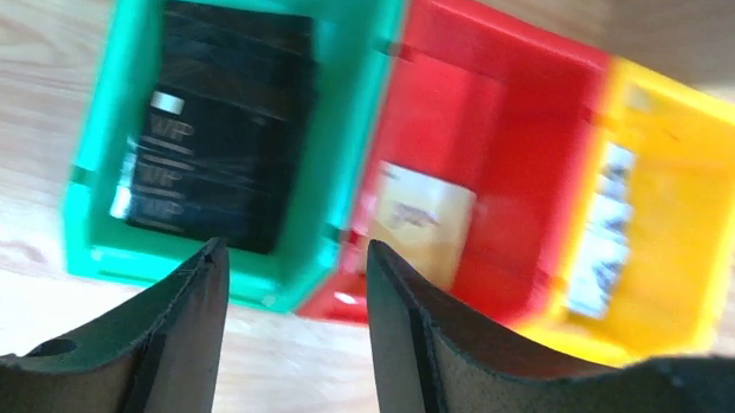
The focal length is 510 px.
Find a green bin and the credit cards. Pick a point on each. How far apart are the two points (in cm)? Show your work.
Green bin: at (101, 136), depth ~ 21.0 cm
Credit cards: at (223, 124), depth ~ 28.6 cm
Gap in the image plane ~ 4.1 cm
Depth gap = 28.6 - 21.0 = 7.6 cm
Distance = sqrt(gap in the image plane**2 + depth gap**2) = sqrt(4.1**2 + 7.6**2) = 8.6 cm
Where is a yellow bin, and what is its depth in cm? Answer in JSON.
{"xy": [690, 219], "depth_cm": 31.8}
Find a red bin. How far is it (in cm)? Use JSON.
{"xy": [453, 124], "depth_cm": 32.9}
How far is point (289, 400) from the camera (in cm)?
32.5
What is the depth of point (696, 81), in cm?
27.9
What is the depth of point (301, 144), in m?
0.298
